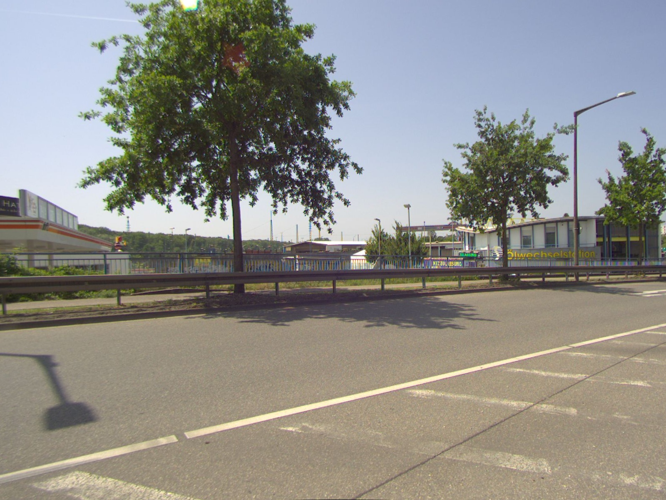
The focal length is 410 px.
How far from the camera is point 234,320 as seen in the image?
837cm

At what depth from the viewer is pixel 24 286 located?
8.05m

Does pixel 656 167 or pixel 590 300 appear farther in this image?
pixel 656 167

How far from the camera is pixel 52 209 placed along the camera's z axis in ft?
69.9

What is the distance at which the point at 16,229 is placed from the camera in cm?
1629

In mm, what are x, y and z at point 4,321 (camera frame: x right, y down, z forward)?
(-5875, 1239, 7473)

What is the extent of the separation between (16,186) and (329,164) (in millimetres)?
12785

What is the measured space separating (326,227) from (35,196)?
13.6 m

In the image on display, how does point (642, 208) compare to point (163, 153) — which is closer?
point (163, 153)

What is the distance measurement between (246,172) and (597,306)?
11673 millimetres

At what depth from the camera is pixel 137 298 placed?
11.2m

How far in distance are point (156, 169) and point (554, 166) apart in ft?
52.1

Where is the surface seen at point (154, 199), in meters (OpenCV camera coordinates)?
(-5.21, -1.42, 12.10)

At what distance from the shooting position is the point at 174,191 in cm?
1292

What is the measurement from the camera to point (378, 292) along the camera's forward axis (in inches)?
507

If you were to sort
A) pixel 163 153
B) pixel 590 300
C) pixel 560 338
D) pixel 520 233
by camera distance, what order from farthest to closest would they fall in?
pixel 520 233 → pixel 590 300 → pixel 163 153 → pixel 560 338

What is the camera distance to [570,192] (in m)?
20.9

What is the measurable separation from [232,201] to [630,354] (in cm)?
928

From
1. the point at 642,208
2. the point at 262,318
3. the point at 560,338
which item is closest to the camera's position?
the point at 560,338

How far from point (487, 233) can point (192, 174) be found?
39530 millimetres

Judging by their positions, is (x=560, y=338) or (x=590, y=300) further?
(x=590, y=300)

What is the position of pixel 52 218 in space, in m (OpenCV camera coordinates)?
(-14.25, -1.56, 21.22)

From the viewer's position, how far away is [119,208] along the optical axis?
10996 mm
